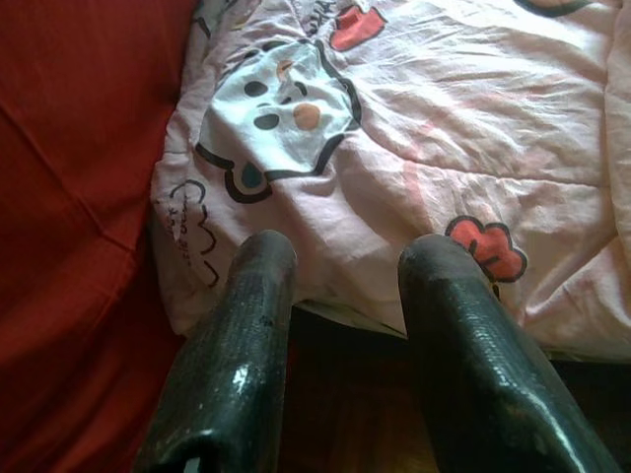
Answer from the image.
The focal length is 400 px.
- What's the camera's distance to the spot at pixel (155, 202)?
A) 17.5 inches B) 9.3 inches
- A
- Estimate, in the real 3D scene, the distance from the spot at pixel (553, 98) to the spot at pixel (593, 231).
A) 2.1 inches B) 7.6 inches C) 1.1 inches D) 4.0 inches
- D
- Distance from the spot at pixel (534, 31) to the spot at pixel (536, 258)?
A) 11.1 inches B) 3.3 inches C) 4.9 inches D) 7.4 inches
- D
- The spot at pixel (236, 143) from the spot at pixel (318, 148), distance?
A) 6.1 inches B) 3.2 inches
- B
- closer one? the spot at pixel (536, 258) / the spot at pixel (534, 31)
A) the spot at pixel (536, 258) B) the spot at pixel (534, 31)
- A
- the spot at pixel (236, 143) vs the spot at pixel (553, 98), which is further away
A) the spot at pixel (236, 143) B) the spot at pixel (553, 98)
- A
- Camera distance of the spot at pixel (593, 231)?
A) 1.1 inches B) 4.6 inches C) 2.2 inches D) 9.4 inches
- D
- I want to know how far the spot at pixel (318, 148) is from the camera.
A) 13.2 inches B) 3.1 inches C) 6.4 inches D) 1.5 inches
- A
